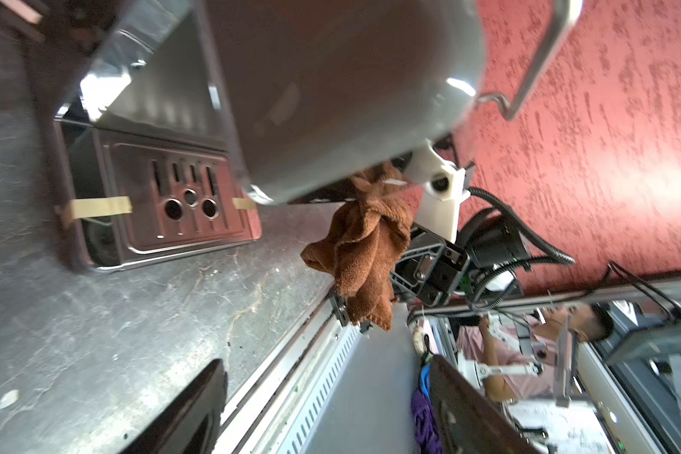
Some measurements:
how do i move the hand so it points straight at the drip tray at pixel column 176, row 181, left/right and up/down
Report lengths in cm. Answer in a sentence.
That's 13.9 centimeters left and 1.3 centimeters up.
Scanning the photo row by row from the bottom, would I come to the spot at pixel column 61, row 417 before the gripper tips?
Yes.
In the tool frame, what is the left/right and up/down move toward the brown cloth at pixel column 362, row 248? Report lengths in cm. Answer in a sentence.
It's 2.9 centimeters right and 2.7 centimeters down in the gripper's frame.
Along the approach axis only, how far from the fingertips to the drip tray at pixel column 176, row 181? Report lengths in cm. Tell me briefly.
Around 16.6 centimeters to go.
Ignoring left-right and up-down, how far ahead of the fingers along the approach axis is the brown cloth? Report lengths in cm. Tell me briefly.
12.3 centimeters forward.
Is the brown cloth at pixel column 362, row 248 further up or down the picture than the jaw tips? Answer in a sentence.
In the picture, the brown cloth at pixel column 362, row 248 appears further up.
